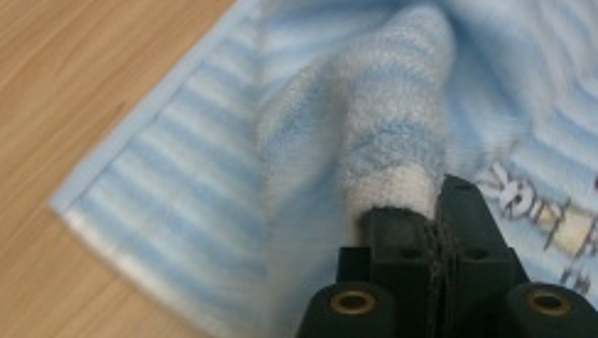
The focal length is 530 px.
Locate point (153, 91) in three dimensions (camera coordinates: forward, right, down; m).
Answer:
(0.302, -0.077, -0.041)

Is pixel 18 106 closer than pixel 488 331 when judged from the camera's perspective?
No

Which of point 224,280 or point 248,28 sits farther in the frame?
point 248,28

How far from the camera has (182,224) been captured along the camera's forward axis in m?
0.26

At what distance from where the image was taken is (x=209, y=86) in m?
0.30

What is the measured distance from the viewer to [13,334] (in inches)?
10.00

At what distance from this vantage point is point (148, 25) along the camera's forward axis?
0.33 meters

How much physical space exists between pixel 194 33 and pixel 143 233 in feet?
0.40

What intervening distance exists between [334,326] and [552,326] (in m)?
0.03

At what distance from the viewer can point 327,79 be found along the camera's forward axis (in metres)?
0.16

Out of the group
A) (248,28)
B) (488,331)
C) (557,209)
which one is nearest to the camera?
(488,331)

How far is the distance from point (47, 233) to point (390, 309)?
24.5cm

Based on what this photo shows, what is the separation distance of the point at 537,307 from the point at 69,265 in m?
0.24

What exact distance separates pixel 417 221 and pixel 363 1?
109 mm

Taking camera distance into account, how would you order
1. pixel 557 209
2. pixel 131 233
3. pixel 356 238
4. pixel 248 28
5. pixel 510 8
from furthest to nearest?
pixel 248 28 → pixel 131 233 → pixel 557 209 → pixel 510 8 → pixel 356 238

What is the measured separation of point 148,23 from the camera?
32.7 centimetres

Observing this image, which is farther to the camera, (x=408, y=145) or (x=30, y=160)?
(x=30, y=160)

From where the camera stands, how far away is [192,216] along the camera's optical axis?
0.859 feet

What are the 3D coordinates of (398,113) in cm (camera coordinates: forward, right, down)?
(11.9, 2.3, -1.2)

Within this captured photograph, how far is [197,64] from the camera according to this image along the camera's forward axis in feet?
1.00

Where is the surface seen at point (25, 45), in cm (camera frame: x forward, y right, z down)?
(33.7, -15.7, -7.1)

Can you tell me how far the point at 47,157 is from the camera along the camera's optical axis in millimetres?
296

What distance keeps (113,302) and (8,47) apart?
179mm
